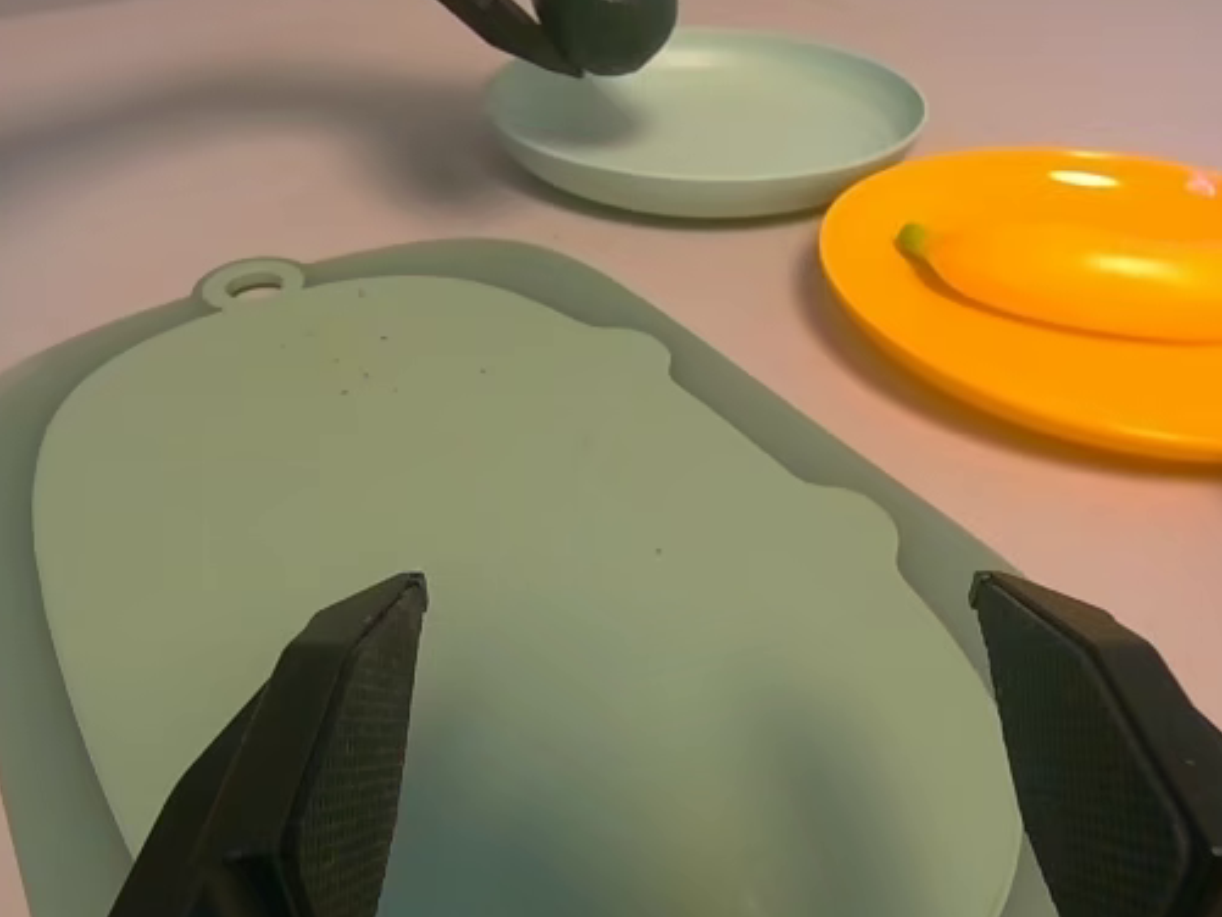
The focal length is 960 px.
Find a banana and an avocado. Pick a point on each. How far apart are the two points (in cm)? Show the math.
Banana: at (1052, 271), depth ~ 31.1 cm
Avocado: at (608, 15), depth ~ 37.9 cm
Gap in the image plane ~ 19.0 cm
Depth gap = 37.9 - 31.1 = 6.8 cm
Straight-line distance = sqrt(gap in the image plane**2 + depth gap**2) = sqrt(19.0**2 + 6.8**2) = 20.2 cm
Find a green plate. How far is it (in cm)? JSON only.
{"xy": [742, 123], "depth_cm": 45.6}
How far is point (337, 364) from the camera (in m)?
0.306
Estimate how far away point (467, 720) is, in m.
0.208
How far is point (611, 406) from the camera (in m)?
0.294
